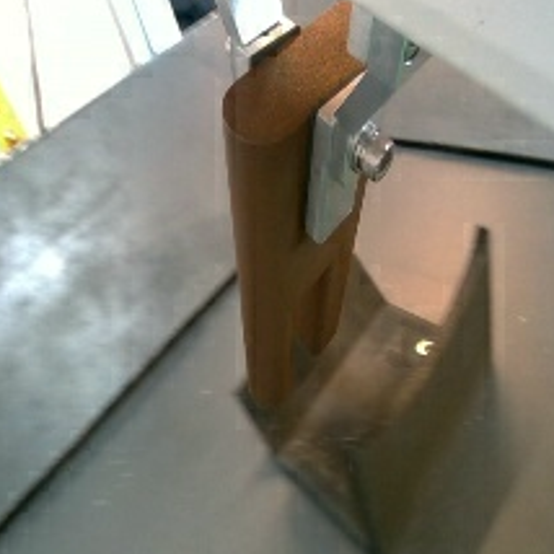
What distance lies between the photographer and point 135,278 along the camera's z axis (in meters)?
0.37

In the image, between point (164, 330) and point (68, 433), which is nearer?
point (68, 433)

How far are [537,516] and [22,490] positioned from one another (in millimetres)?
337

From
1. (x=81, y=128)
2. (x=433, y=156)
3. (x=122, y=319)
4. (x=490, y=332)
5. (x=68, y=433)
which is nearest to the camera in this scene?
(x=490, y=332)

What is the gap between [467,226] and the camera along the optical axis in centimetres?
33.8

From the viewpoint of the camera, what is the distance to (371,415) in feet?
0.82

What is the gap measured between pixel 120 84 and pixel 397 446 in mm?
380

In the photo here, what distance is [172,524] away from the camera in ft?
0.85

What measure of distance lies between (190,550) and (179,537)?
1.1cm

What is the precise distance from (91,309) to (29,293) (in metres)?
0.05

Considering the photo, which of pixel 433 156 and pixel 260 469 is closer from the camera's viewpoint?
pixel 260 469

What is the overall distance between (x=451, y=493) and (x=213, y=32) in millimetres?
422

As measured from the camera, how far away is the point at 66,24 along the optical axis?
1.510 ft

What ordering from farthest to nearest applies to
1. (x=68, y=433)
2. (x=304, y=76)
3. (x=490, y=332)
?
(x=68, y=433) → (x=490, y=332) → (x=304, y=76)

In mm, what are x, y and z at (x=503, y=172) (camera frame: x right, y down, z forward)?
(204, -71, 365)

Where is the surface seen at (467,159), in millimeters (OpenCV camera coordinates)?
(186, -86, 396)

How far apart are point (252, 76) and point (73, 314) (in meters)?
0.28

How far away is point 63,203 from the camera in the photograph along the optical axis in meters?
0.37

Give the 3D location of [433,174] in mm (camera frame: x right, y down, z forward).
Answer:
(154, -75, 398)

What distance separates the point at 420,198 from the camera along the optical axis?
0.38 metres

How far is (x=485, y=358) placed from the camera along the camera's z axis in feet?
0.81

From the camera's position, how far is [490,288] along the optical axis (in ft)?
0.75

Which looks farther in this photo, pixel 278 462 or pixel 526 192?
pixel 526 192
